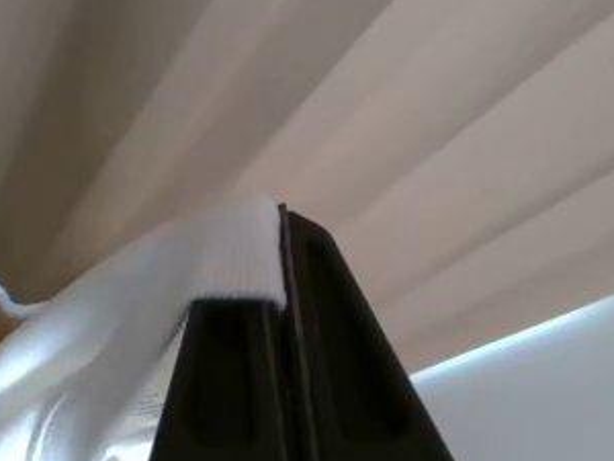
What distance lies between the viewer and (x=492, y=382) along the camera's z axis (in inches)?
49.59

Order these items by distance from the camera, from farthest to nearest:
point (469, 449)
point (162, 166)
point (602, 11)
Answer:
point (469, 449) → point (162, 166) → point (602, 11)

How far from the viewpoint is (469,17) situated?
2.256 feet

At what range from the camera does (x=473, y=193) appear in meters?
0.921

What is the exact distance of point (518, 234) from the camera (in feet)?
3.259

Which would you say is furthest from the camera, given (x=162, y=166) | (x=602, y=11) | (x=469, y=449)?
(x=469, y=449)

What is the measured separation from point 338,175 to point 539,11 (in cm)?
31.7

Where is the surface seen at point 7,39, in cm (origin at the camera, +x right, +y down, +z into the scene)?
(-35.4, -22.6, 75.7)

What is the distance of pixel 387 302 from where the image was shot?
1.184 m

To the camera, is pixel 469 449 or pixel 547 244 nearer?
pixel 547 244

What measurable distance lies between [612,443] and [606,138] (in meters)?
0.473

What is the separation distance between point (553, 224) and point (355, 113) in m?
0.350

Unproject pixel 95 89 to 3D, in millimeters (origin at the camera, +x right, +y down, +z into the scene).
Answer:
(-268, -178, 823)

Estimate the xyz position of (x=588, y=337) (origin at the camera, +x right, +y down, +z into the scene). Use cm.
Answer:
(44.6, 17.3, 112.5)

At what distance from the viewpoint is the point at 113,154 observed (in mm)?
894

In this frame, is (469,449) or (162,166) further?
(469,449)

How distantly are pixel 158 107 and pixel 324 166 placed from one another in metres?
0.228

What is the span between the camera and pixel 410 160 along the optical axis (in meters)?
0.869

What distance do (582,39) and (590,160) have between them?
0.638 feet

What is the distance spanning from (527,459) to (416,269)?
1.208 feet

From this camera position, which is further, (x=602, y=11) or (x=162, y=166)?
(x=162, y=166)

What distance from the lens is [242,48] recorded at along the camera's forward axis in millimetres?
748

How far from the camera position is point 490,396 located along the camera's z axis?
1251 mm
